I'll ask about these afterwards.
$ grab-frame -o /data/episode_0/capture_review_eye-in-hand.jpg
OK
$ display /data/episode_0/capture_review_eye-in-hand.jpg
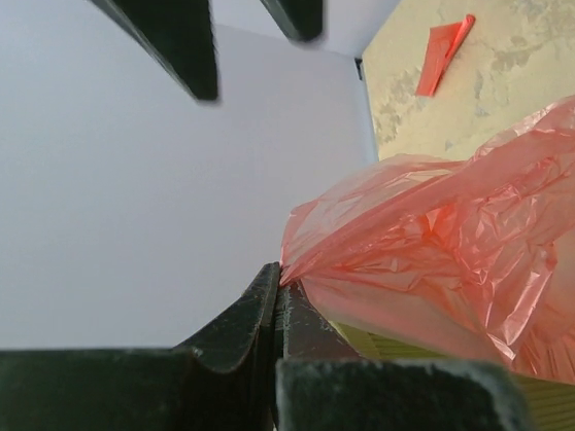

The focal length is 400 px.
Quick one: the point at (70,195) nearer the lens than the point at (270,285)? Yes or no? no
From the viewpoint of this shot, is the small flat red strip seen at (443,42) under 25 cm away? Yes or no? no
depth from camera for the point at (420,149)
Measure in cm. 66.5
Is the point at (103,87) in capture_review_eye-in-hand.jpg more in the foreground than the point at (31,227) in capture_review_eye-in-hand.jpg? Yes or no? no
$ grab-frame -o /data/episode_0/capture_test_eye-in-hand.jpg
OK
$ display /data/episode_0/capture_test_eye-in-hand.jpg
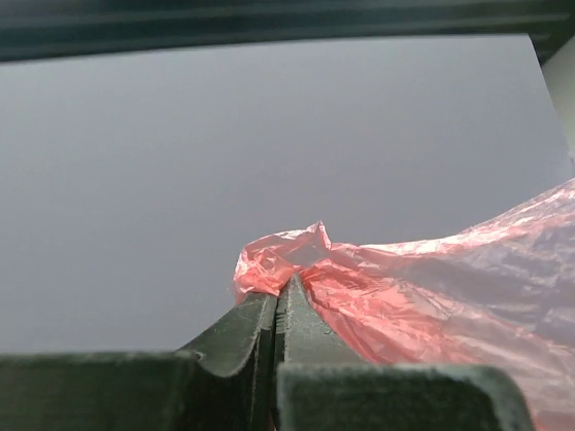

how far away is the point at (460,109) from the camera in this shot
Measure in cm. 66.2
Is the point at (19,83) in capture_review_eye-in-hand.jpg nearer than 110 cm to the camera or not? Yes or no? yes
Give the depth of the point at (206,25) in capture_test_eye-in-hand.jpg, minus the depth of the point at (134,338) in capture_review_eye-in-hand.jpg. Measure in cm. 124.3
